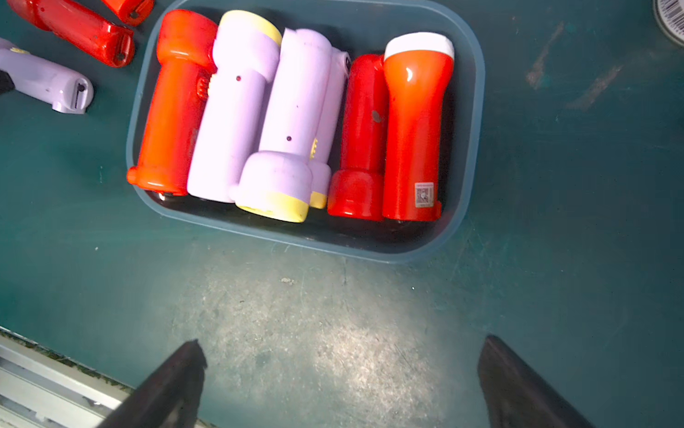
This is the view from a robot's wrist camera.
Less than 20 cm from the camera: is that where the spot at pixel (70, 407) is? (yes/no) no
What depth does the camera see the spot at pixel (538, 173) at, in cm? 25.5 cm
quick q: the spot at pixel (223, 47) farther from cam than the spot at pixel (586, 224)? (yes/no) no
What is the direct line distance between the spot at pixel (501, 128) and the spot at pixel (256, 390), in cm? 29.1 cm
